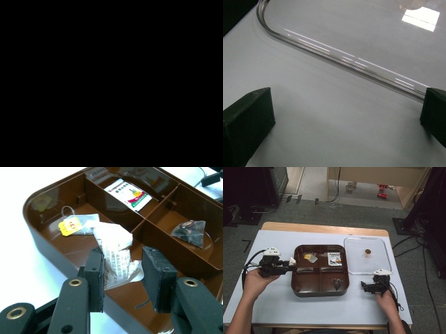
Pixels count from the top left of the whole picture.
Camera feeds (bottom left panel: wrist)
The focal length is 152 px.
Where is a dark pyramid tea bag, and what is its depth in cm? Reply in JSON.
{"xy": [191, 231], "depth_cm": 25.8}
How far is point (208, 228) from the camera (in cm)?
28.4
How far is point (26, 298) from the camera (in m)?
0.186
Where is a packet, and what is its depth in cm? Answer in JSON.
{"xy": [115, 253], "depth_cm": 9.5}
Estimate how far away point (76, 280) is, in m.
0.070
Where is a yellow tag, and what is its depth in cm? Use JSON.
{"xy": [69, 225], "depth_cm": 24.0}
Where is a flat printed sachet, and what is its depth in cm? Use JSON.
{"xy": [129, 194], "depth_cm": 30.4}
